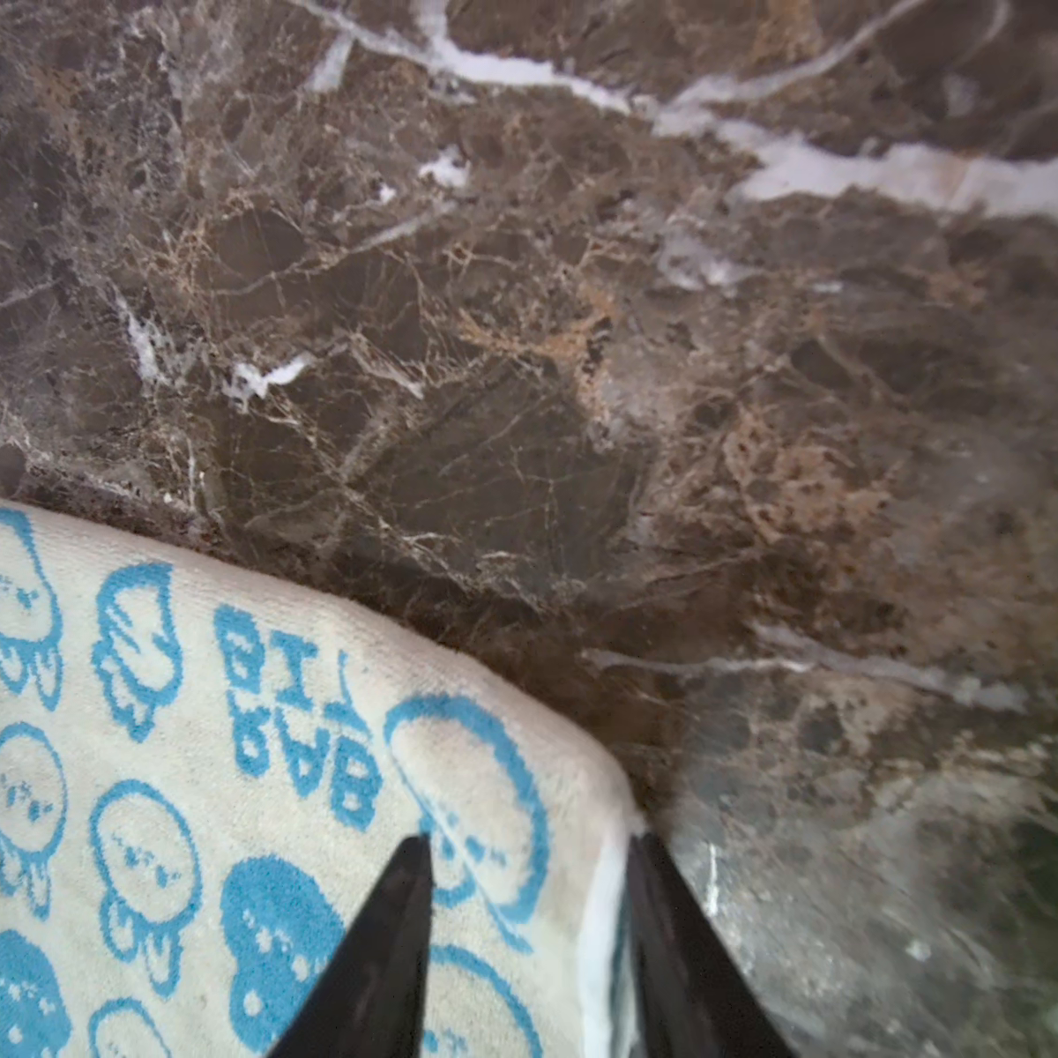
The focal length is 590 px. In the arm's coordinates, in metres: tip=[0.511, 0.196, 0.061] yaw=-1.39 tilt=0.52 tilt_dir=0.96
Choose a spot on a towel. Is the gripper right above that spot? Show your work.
Towel: at (215, 736)
Spot straight below the gripper: (578, 769)
Error right in the picture ≈ -0.112 m
Error up in the picture ≈ -0.014 m, after correcting for the viewing angle (in raw pixels, the point is above the landing spot)
Picture right, in the arm's axes = (cos(yaw), sin(yaw)) = (cos(-1.39), sin(-1.39)) = (0.180, -0.984)
Picture up, in the arm's axes = (-sin(yaw), cos(yaw)) = (0.984, 0.180)
Move = error right × picture right + error up × picture up = -0.112 × (0.180, -0.984) + (-0.014) × (0.984, 0.180) = (-0.034, 0.108) m
Target = tip + move = (0.511, 0.196) + (-0.034, 0.108) = (0.477, 0.304) m
Length of the move = √((-0.034)² + 0.108²) = 0.113 m
Lined up (within 0.02 m)? 0.113 ≥ 0.02, so no
